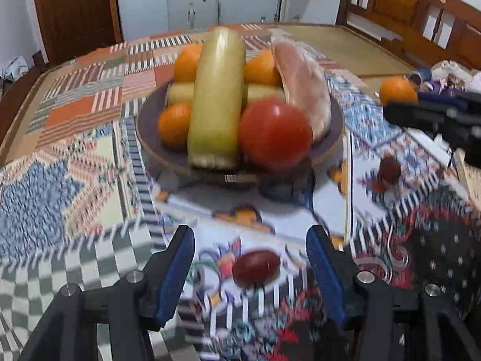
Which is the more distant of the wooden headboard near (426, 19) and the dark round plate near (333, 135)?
Between the wooden headboard near (426, 19) and the dark round plate near (333, 135), the more distant from the lens is the wooden headboard.

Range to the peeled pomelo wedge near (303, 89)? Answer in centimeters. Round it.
In camera coordinates, the peeled pomelo wedge near (303, 89) has a depth of 19 cm.

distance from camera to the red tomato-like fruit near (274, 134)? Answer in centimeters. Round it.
The red tomato-like fruit near (274, 134) appears at a camera distance of 14 cm.

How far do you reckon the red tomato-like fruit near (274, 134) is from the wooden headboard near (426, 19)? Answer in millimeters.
The 3D distance between the red tomato-like fruit near (274, 134) and the wooden headboard near (426, 19) comes to 1415 mm.

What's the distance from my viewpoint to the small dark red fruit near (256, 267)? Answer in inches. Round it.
Seen from the camera, the small dark red fruit near (256, 267) lies at a depth of 5 in.

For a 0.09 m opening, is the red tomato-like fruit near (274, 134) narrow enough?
yes

